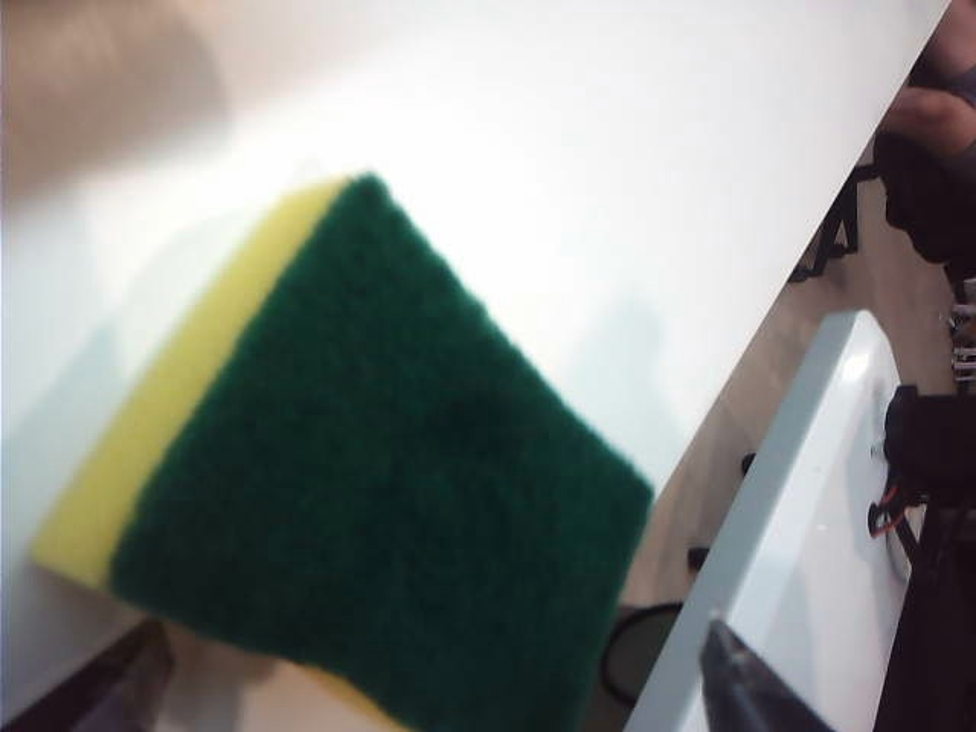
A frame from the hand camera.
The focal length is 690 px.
Determine how far the end effector tips are from the sponge. Round it.
0.03 m
